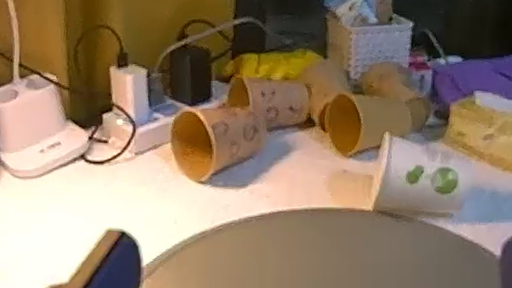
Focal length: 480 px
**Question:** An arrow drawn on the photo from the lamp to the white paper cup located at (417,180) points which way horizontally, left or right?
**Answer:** right

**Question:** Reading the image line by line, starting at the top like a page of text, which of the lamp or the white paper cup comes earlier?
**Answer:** the lamp

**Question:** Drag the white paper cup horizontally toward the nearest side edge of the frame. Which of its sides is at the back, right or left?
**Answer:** left

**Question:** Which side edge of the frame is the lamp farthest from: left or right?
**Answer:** right

